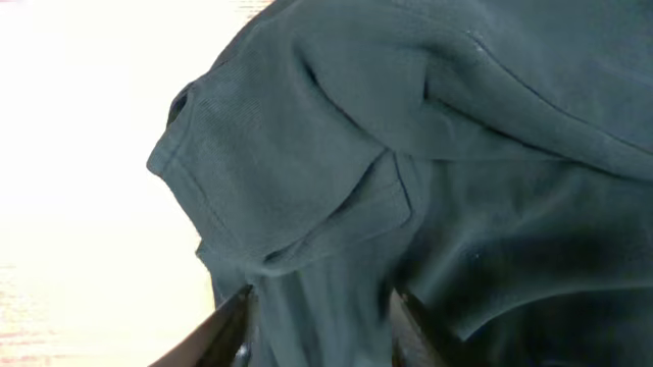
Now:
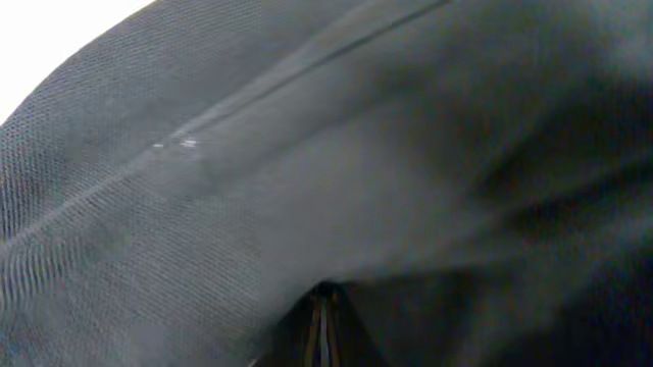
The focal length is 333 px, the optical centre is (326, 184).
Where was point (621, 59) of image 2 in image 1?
out of view
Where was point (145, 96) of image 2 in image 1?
out of view
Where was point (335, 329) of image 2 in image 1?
on the gripper
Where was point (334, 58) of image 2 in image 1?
out of view
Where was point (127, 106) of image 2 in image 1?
out of view
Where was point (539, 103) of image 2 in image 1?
out of view
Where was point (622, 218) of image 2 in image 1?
out of view
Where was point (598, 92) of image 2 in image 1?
out of view
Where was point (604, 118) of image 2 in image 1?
out of view
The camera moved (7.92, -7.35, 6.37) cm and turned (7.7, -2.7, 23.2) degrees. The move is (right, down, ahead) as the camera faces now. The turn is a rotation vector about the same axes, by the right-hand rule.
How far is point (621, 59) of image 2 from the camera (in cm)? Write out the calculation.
Same point in image 1: out of view, so can't triangulate
Estimated depth ≈ 10.9 cm
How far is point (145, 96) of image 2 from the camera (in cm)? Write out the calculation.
Same point in image 1: out of view, so can't triangulate
Estimated depth ≈ 9.6 cm
